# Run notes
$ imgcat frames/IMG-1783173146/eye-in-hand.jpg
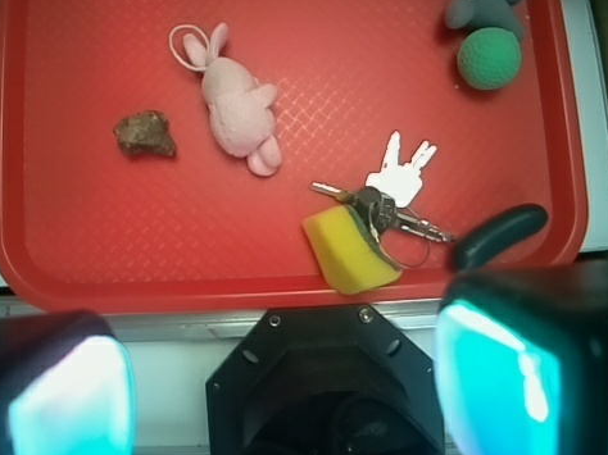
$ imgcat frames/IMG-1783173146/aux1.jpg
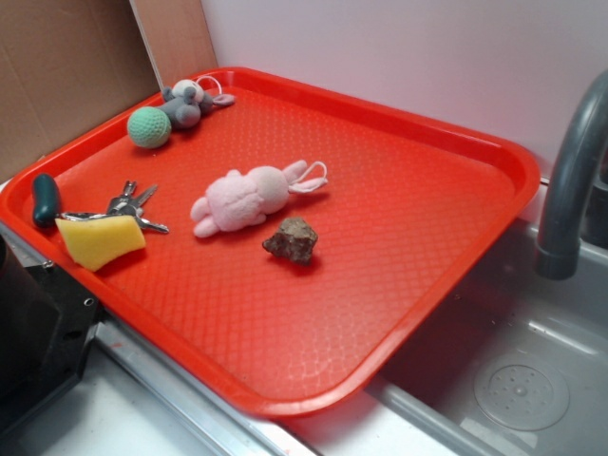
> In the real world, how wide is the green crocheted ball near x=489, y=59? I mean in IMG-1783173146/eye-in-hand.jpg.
0.042 m
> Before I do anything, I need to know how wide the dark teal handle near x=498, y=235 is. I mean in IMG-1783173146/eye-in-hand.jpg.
0.024 m
